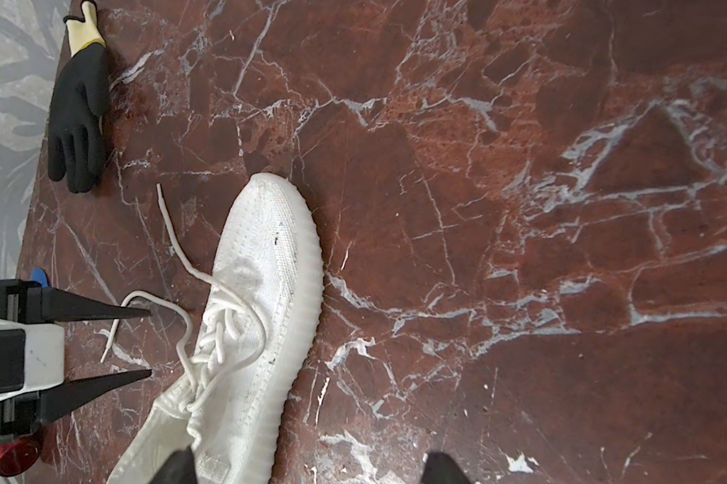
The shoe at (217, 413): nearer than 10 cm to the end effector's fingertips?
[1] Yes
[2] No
[2] No
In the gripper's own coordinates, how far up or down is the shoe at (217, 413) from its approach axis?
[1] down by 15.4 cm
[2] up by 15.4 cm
[1] down by 15.4 cm
